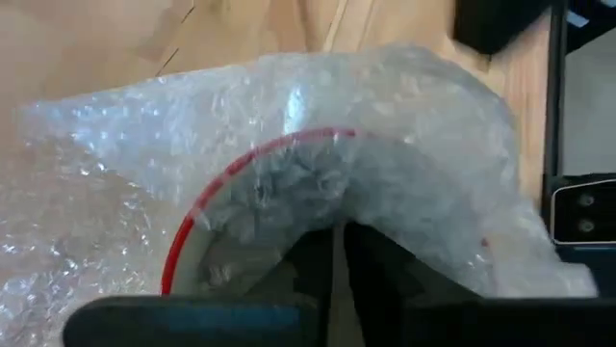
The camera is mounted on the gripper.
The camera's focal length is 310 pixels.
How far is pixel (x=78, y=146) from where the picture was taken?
16.8 cm
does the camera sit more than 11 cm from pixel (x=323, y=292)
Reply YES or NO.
NO
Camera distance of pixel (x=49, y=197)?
15.8 cm
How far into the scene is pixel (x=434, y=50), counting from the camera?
25.3 cm
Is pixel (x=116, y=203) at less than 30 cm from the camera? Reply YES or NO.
YES
